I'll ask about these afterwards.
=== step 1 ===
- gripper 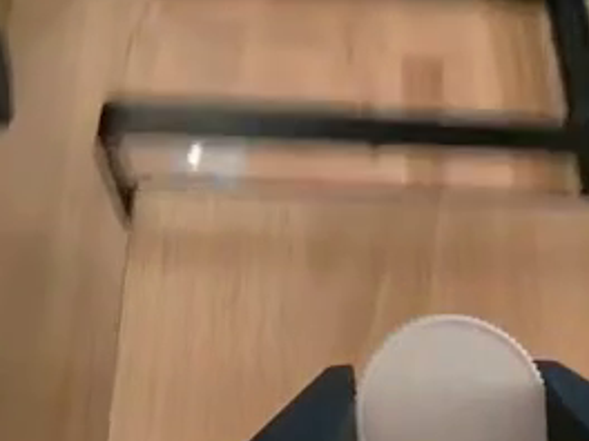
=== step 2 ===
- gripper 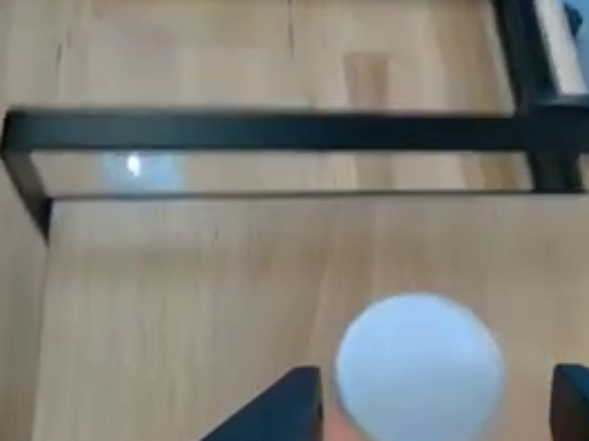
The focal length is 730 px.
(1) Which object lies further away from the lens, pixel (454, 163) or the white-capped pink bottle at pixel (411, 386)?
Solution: pixel (454, 163)
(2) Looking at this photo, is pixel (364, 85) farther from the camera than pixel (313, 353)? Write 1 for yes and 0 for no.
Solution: 1
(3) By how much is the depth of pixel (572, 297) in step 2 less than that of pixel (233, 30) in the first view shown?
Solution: 23.0 centimeters
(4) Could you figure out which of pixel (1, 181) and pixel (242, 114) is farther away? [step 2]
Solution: pixel (1, 181)
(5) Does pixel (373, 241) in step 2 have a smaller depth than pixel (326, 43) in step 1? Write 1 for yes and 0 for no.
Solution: 1
